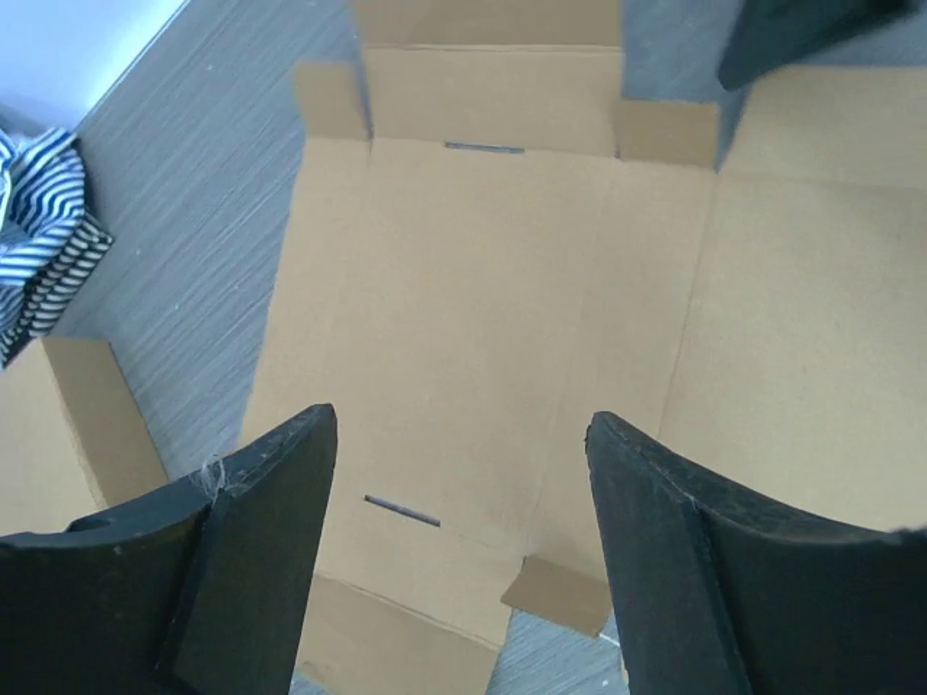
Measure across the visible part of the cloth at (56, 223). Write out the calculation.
Physical size ≈ 17.8 cm
Endpoints: (56, 129), (56, 322)
Size in the image = 322 − 129 = 193 px
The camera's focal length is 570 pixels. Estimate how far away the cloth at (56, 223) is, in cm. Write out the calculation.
Depth = focal length × physical size / size in the image = 570 × 17.8 / 193 = 52.6 cm
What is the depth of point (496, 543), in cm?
36.7
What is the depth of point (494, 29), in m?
0.395
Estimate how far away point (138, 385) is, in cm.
49.2
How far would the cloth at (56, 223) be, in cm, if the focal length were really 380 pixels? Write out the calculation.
Depth = focal length × physical size / size in the image = 380 × 17.8 / 193 = 35.0 cm
